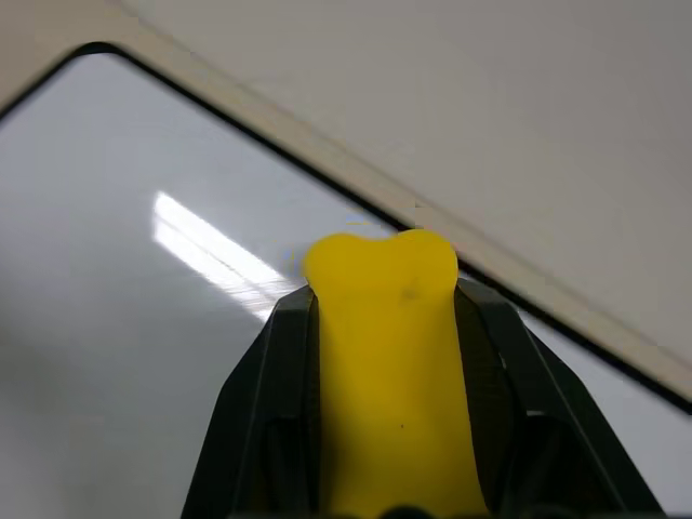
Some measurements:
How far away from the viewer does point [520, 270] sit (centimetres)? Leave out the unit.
11.9

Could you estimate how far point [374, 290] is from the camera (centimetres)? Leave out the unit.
9.3

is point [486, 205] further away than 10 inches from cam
No

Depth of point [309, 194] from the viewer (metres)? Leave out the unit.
0.125

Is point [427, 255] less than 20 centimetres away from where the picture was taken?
Yes

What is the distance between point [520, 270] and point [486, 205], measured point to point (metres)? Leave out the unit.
0.023

